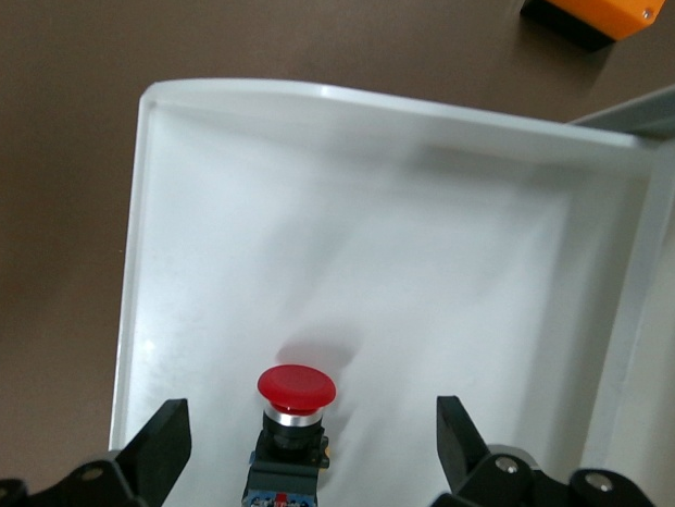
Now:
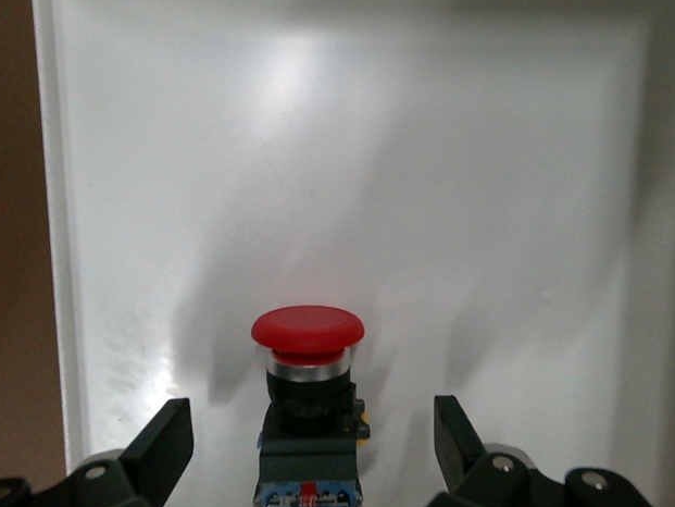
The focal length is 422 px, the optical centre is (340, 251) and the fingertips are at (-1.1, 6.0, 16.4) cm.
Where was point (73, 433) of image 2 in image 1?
[115, 430]
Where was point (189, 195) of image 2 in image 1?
[225, 275]
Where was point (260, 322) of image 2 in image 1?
[264, 378]
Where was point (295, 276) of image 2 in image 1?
[292, 343]
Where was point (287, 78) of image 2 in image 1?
[310, 201]
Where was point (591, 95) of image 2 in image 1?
[526, 235]
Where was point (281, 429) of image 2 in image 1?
[267, 454]
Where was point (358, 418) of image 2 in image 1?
[322, 451]
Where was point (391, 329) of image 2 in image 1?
[355, 389]
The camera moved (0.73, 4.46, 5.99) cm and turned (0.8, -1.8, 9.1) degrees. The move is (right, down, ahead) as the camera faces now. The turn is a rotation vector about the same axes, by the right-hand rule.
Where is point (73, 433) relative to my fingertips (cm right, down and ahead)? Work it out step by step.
In image 1: (115, 430)
Lens distortion: small
Corrected for the turn = (115, 430) rotated by (-0.8, 1.8, -9.1) degrees = (161, 466)
Parallax in x = 161 - 73 = 88 px
Pixels from centre = 161 - 340 = -179 px
Depth = (focal length * move right - pixels from centre * move ahead) / parallax = (422 * 0.73 - (-179) * 5.99) / 88 = (308.06 - (-1072.21)) / 88 = 1380.27 / 88 = 15.7 cm
Right of the camera ≈ -10.1 cm
Down from the camera ≈ 6.8 cm
From the fingertips = (right, down, depth) - fingertips = (-10.1, 6.8, 15.7) - (-1.1, 6.0, 16.4) = (-9.0, 0.8, -0.7) cm
Between the fingers? no
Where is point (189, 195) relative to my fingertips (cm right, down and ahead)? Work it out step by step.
In image 1: (225, 275)
Lens distortion: small
Corrected for the turn = (225, 275) rotated by (-0.8, 1.8, -9.1) degrees = (245, 297)
Parallax in y = 297 - 195 = 102 px
Pixels from centre = 297 - 251 = 46 px
Depth = (focal length * move down - pixels from centre * move ahead) / parallax = (422 * 4.46 - 46 * 5.99) / 102 = (1882.12 - 275.54) / 102 = 1606.58 / 102 = 15.8 cm
Right of the camera = (x - centre x) * depth / focal length = (189 - 340) * 15.8 / 422 = -5.7 cm
Down from the camera = (y - centre y) * depth / focal length = (195 - 251) * 15.8 / 422 = -2.1 cm
From the fingertips = (right, down, depth) - fingertips = (-5.7, -2.1, 15.8) - (-1.1, 6.0, 16.4) = (-4.6, -8.1, -0.6) cm
Between the fingers? no
